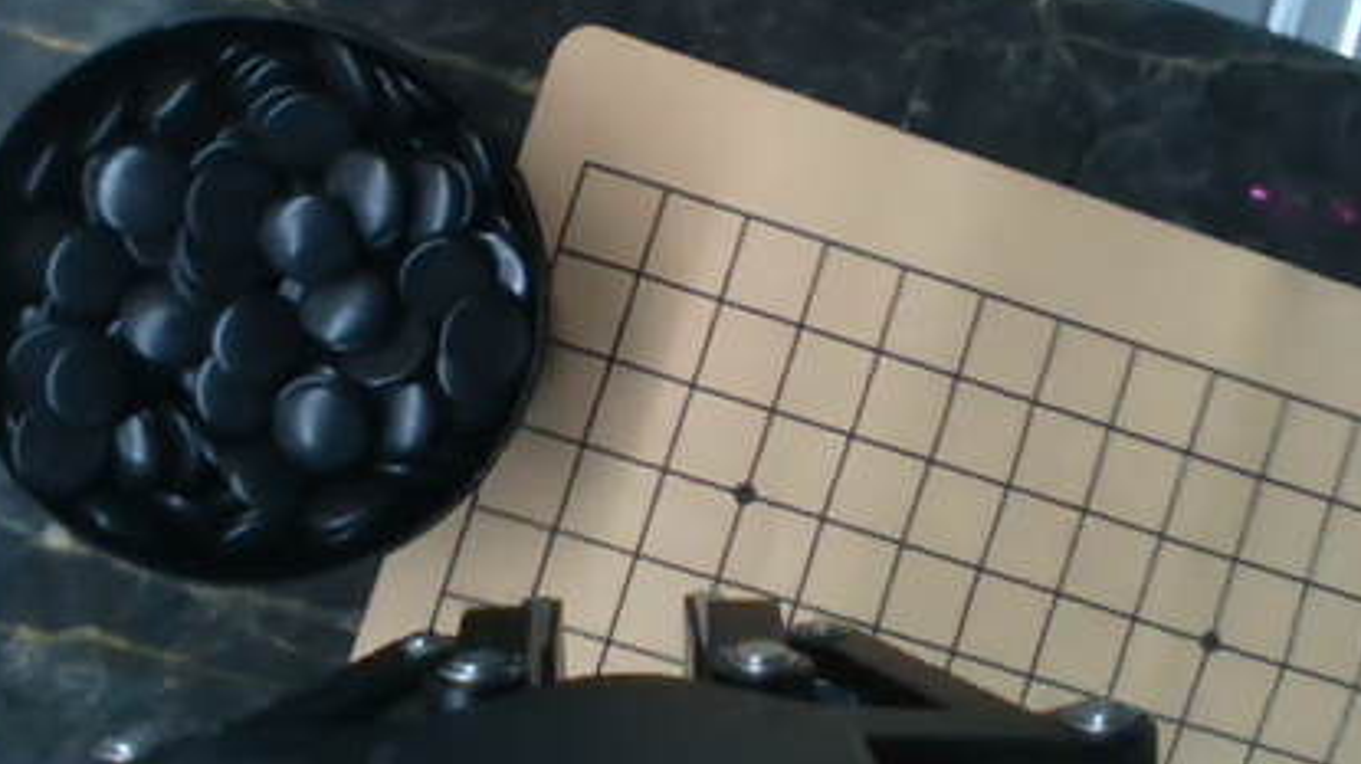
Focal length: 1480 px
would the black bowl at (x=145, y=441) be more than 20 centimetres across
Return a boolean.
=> false
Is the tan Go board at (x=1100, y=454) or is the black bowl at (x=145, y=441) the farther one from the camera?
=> the tan Go board
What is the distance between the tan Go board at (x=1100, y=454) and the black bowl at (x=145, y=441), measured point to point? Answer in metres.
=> 0.248 metres
